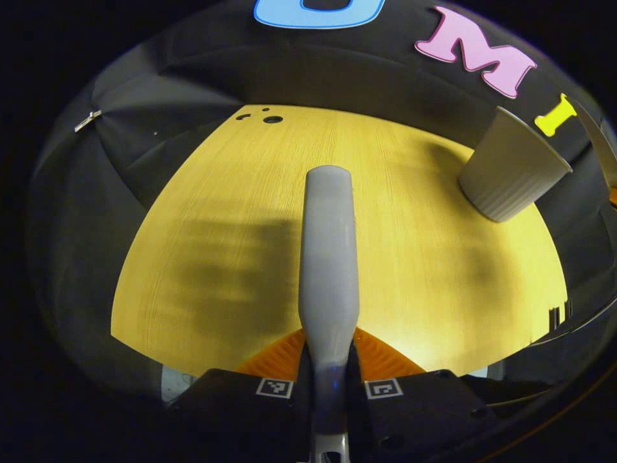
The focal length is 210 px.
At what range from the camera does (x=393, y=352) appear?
0.300 ft

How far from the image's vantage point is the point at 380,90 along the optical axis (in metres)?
0.412

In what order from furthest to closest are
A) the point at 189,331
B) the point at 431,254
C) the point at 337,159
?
1. the point at 337,159
2. the point at 431,254
3. the point at 189,331

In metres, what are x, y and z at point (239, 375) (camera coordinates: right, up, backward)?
(-0.034, -0.072, -0.067)

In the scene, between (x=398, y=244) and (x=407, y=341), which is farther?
(x=398, y=244)

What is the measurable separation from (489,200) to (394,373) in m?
0.431

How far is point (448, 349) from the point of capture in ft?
0.613

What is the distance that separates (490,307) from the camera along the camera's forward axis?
0.217m

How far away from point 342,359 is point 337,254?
69 mm

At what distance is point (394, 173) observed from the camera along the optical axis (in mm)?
361

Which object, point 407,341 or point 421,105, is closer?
point 407,341

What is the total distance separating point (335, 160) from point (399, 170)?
0.436ft

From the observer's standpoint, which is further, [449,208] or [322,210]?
[449,208]

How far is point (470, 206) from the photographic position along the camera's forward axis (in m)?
0.337

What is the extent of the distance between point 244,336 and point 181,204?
253mm

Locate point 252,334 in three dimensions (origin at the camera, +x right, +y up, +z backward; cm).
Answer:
(-6.6, -13.0, -19.9)

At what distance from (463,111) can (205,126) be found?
82.3 cm

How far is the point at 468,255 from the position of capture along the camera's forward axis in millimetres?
270

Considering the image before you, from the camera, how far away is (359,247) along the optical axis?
0.272 metres

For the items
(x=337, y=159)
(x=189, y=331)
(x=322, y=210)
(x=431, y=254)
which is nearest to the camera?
(x=322, y=210)

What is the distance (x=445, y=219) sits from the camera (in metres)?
0.309

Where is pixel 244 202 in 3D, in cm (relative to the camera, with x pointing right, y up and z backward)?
(-9.9, 4.9, -30.2)

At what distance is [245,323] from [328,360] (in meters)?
0.146
